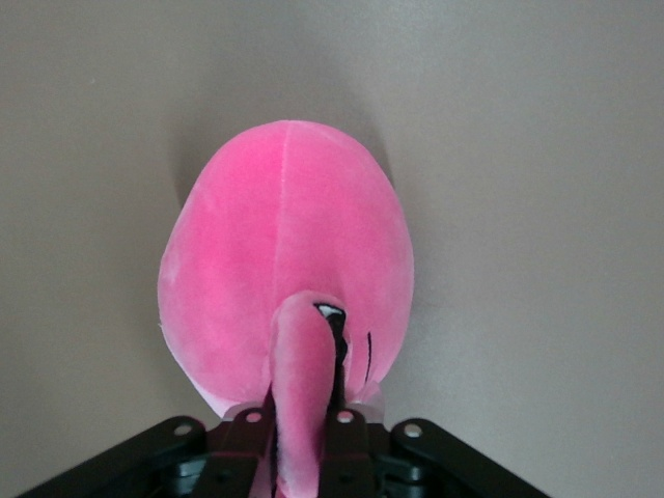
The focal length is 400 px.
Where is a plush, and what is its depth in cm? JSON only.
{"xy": [288, 238], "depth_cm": 16.0}
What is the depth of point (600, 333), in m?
0.294
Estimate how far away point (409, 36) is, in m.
0.238
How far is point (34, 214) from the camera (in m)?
0.309
